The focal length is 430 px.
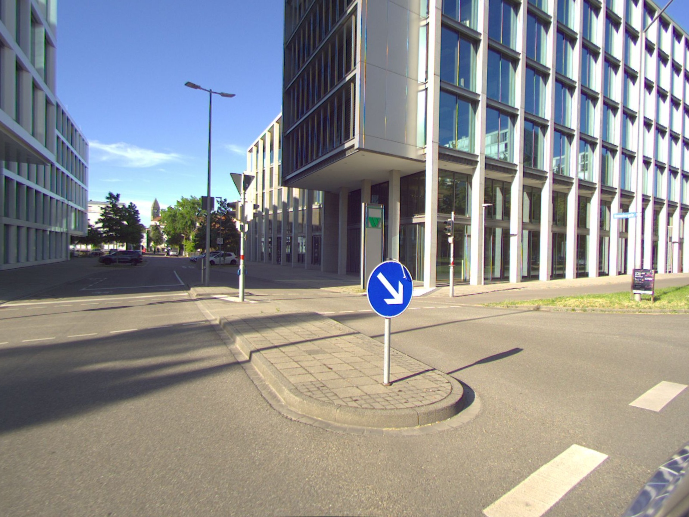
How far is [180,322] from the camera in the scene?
9136 mm

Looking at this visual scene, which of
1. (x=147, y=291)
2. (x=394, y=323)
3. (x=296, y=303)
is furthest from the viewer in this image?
(x=147, y=291)

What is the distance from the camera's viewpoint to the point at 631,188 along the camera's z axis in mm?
38159

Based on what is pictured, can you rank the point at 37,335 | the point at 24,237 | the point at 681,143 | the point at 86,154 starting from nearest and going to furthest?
the point at 37,335
the point at 24,237
the point at 681,143
the point at 86,154

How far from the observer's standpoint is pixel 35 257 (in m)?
39.3

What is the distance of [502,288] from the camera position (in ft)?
72.1

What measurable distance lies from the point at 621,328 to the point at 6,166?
131ft

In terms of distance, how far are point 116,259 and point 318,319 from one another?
40.6 m

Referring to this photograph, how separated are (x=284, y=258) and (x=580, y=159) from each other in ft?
102

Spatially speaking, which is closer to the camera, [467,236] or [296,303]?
[296,303]

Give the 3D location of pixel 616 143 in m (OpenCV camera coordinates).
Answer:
(22.61, -9.23, 36.30)

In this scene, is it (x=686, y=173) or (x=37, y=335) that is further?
(x=686, y=173)

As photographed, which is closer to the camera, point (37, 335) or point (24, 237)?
point (37, 335)

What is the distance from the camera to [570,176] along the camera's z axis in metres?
31.8

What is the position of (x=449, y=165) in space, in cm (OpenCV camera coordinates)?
(630, -538, 2588)

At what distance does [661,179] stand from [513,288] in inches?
1256

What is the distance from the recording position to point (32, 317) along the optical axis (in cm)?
1009

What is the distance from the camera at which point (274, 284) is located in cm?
2185

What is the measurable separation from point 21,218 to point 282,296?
3136 cm

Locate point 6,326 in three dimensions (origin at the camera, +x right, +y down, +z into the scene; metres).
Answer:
(-7.14, 1.38, 8.79)

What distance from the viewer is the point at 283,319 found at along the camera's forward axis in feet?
28.6

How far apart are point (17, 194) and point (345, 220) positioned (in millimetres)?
27414

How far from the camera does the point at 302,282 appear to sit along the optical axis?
24.2 m
